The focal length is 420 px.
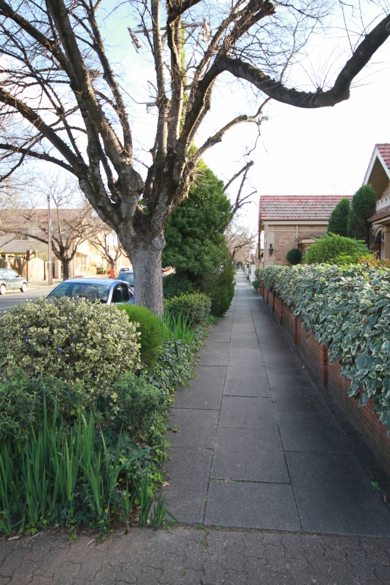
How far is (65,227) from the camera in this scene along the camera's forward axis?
40344mm

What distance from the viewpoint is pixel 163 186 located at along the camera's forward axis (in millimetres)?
8156

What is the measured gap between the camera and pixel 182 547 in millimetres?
2758

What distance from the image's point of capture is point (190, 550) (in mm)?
2734

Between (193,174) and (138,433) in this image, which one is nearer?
(138,433)

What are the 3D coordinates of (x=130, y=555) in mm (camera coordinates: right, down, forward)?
(-409, 1682, 2689)

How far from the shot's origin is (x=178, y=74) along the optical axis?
24.4 ft

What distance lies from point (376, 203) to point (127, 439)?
1653 cm

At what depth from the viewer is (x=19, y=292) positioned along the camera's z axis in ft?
104

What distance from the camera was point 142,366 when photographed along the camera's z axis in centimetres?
518

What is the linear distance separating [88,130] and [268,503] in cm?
648

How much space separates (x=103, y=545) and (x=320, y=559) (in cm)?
140

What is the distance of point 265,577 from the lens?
8.21 ft

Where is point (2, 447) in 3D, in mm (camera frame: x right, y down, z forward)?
(-1381, 1111, 3014)

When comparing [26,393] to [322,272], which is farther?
[322,272]

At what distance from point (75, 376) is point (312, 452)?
2385 mm

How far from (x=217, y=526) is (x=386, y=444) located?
167cm

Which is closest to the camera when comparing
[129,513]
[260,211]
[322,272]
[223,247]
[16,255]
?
[129,513]

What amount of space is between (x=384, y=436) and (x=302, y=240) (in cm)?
2219

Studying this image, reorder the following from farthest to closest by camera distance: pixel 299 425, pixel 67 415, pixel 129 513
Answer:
pixel 299 425, pixel 67 415, pixel 129 513

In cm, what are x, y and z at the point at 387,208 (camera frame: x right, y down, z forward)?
(739, -324, 1617)

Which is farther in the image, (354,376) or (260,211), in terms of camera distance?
(260,211)

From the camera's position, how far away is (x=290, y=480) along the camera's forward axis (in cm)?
357
